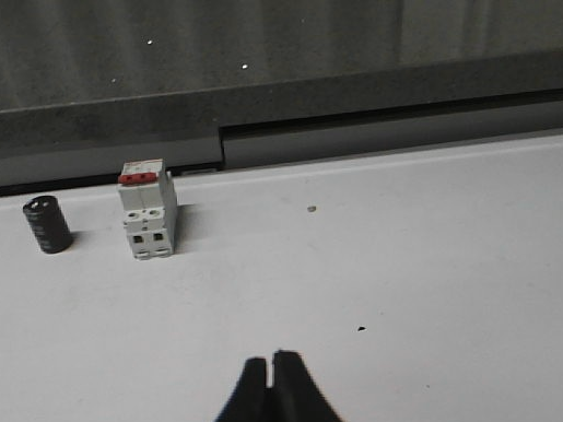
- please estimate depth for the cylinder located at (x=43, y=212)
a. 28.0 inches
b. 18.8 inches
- b. 18.8 inches
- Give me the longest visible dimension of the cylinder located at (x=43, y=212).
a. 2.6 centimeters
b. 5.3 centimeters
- b. 5.3 centimeters
